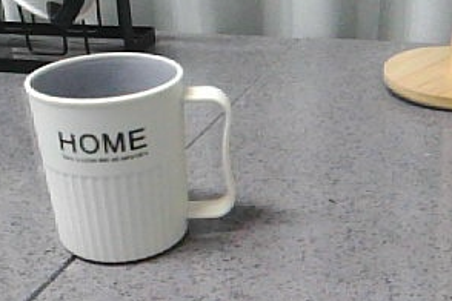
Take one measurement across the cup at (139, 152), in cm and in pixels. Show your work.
Real size ~ 11.5 cm
Endpoints: (117, 52), (161, 250)
Size in pixels = sqrt((161 - 117)**2 + (250 - 52)**2) = 203 px
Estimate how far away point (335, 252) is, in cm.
41.8
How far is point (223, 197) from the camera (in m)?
0.442
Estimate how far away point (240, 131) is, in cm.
57.7
